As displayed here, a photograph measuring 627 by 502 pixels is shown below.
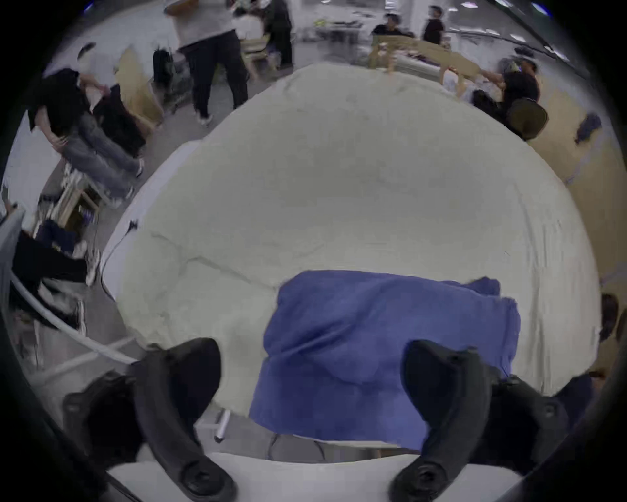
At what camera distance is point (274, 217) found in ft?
0.73

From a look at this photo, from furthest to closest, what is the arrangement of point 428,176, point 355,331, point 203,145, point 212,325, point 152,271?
point 203,145, point 428,176, point 152,271, point 212,325, point 355,331

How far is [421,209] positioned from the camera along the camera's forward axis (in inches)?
8.81

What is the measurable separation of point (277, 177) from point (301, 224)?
0.288 feet

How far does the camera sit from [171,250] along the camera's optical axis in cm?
21.2

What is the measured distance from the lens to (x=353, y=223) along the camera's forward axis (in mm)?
217

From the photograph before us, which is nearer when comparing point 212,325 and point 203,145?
point 212,325

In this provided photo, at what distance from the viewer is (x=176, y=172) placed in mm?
275

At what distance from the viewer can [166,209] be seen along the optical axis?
240 mm

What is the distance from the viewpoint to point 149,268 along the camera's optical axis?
0.20 metres

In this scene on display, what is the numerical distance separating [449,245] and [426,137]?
26.0 centimetres

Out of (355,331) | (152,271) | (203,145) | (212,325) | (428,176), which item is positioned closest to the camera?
(355,331)

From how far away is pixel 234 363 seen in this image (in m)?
0.16

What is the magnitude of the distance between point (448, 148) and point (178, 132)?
2337 millimetres

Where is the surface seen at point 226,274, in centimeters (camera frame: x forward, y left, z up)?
(19.7, 10.0, -2.6)

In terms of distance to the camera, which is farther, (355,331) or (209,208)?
(209,208)

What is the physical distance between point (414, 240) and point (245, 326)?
0.22 metres

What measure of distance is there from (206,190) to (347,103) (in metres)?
0.37

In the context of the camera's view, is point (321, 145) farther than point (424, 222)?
Yes

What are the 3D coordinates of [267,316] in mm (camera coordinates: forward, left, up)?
(180, 47, -66)

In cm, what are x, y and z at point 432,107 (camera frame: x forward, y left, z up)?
(38.3, -37.2, 45.4)

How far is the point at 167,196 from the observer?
252 millimetres

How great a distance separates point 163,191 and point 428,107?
28.13 inches
